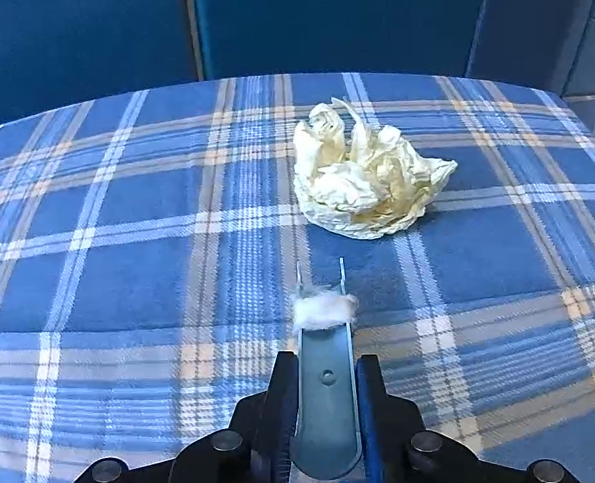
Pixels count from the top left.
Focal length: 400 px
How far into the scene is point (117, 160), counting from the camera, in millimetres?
213 millimetres
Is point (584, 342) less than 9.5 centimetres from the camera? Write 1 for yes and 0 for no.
0
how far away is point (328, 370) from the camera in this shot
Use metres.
0.116 metres
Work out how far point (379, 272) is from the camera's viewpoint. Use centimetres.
15.4 centimetres
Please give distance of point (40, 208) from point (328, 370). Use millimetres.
185 millimetres
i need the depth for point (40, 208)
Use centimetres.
19.3 centimetres
